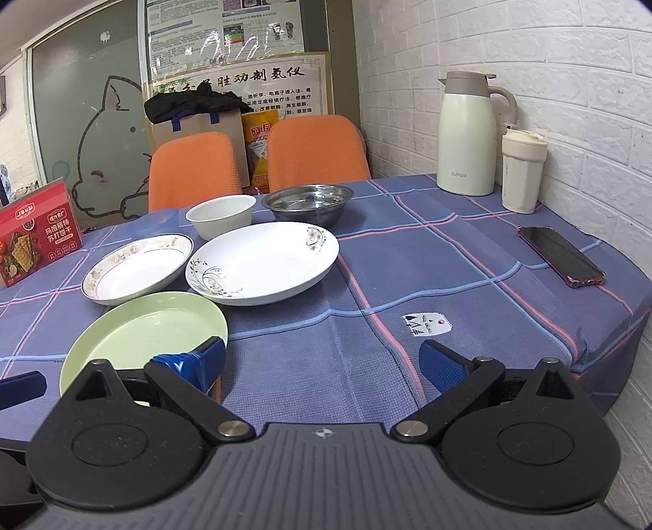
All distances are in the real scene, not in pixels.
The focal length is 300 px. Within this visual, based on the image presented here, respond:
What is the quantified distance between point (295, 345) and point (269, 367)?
3.0 centimetres

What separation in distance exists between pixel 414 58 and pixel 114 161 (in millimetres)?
1522

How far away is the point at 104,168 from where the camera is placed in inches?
50.78

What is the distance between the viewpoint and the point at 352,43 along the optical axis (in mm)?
1213

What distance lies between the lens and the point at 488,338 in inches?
9.22

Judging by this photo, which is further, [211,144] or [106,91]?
[106,91]

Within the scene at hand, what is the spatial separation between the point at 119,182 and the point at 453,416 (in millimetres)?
1816

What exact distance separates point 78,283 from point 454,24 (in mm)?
989

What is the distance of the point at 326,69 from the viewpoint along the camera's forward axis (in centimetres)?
126.8

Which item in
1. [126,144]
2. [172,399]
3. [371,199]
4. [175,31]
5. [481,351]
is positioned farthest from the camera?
[126,144]

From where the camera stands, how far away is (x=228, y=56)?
1151 millimetres

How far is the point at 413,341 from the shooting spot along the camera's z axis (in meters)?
0.238

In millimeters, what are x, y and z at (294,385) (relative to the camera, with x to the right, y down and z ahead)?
(-24, 88, 216)

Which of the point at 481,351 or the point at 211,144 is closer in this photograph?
the point at 481,351

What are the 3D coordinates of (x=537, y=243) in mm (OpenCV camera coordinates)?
(297, -34, 354)

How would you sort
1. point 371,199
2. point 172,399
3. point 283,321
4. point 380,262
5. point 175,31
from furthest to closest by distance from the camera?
point 175,31 → point 371,199 → point 380,262 → point 283,321 → point 172,399

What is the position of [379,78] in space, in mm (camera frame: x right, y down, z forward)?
(218, -780, 1079)

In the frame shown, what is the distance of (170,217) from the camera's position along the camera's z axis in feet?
1.495

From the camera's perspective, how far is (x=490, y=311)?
26.4 cm

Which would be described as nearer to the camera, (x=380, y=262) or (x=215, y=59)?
(x=380, y=262)

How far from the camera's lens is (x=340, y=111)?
1.403m

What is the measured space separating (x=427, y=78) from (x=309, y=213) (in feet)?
2.229

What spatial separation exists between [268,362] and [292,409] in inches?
2.05
